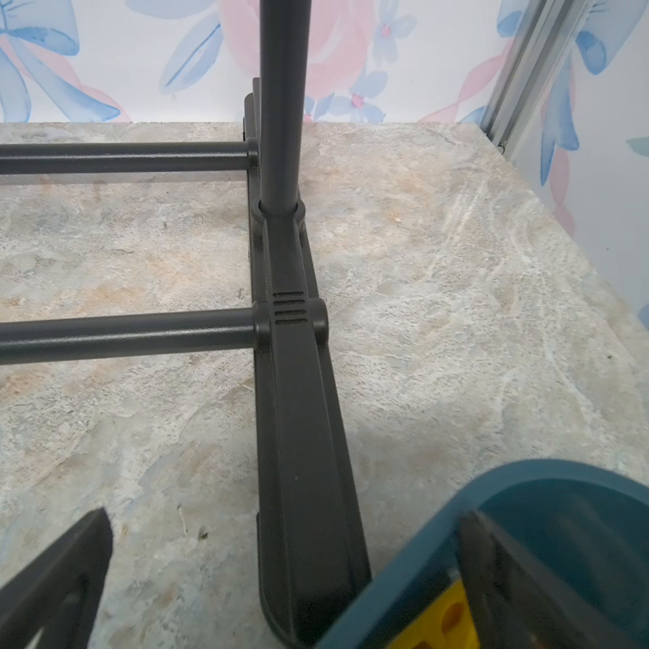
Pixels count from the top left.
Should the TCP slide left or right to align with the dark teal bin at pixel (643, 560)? right
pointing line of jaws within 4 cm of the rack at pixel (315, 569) yes
